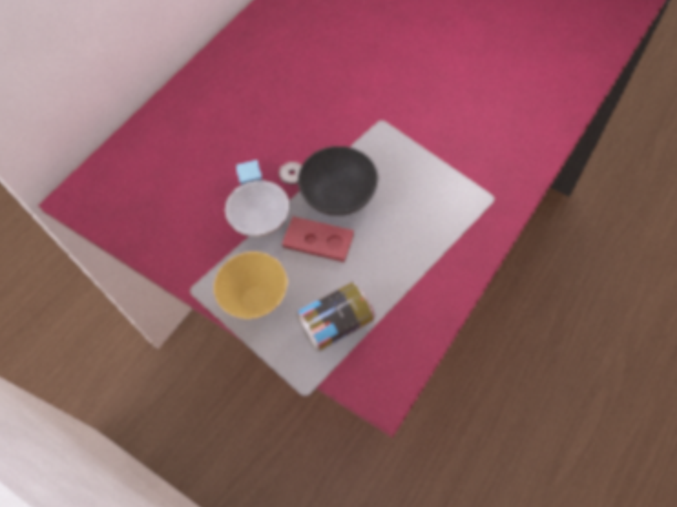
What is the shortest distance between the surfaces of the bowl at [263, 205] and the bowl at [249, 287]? 5 centimeters
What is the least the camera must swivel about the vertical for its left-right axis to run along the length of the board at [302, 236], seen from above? 17°
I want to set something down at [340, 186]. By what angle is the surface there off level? 2°
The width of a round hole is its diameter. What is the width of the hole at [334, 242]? 3 centimeters
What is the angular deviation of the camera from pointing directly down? 29°
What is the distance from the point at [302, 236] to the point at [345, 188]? 13 centimeters
